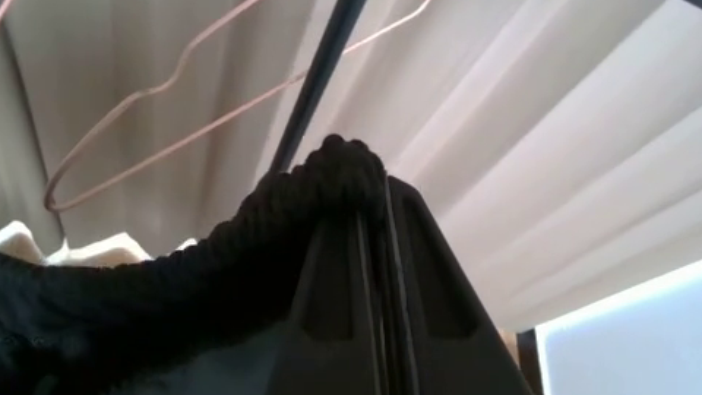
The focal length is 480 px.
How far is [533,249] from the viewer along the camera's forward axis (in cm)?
112.6

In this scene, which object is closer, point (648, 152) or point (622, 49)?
point (622, 49)

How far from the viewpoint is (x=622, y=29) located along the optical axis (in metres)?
0.63

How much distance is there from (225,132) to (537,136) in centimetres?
55.3

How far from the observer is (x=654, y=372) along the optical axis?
1.14 metres

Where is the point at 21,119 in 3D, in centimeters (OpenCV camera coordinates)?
(-57.6, -13.7, 80.5)

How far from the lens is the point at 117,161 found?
3.243 ft

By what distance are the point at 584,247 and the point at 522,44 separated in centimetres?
60.6

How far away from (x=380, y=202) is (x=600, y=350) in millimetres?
1443

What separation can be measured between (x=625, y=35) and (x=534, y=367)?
46.93 inches

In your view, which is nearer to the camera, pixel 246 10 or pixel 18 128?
pixel 246 10

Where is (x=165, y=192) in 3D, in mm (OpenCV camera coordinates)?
(-410, -11, 1037)

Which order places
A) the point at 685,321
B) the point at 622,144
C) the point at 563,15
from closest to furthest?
the point at 563,15
the point at 622,144
the point at 685,321

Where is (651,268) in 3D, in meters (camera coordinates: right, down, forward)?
(0.698, 0.166, 1.108)

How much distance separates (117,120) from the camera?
0.87 metres

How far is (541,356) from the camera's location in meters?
1.51

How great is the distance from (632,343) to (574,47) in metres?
0.91

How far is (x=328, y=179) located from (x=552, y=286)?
4.270 feet

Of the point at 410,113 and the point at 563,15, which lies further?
the point at 410,113

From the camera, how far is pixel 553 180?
90.7 centimetres

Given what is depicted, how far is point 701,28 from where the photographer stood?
61.1 centimetres

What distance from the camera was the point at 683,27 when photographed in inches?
24.15

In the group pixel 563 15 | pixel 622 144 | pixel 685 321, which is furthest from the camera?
pixel 685 321
